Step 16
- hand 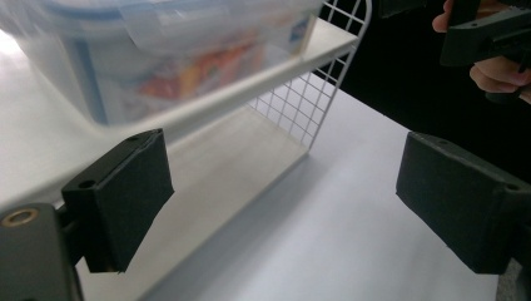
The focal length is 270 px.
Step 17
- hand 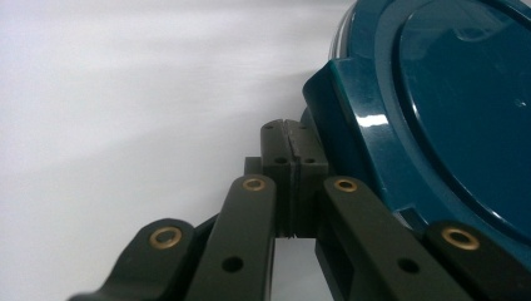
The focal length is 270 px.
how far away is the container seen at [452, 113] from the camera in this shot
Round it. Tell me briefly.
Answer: About 10 centimeters.
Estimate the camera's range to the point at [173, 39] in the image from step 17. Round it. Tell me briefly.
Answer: About 17 centimeters from the camera.
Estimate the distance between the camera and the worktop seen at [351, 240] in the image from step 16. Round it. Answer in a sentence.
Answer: That's 35 centimeters.
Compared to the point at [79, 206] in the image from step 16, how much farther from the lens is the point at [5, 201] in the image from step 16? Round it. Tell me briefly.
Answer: Estimated 4 centimeters.
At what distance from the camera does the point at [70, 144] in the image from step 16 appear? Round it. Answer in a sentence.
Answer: I'd say 13 centimeters.
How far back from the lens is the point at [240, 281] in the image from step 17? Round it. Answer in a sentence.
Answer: The depth is 5 centimeters.
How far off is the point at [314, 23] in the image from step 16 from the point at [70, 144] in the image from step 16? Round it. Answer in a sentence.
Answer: I'd say 19 centimeters.
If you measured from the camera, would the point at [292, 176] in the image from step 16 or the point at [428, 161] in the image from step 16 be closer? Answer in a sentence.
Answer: The point at [428, 161] in the image from step 16 sits closer.
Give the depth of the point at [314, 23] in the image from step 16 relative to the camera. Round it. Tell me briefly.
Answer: Estimated at 22 centimeters.
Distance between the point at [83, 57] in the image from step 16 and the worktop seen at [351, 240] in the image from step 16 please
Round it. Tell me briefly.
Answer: Looks like 34 centimeters.
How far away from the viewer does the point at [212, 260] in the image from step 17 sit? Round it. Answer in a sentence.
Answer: That's 5 centimeters.
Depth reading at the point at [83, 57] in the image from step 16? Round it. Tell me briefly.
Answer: 11 centimeters or so.
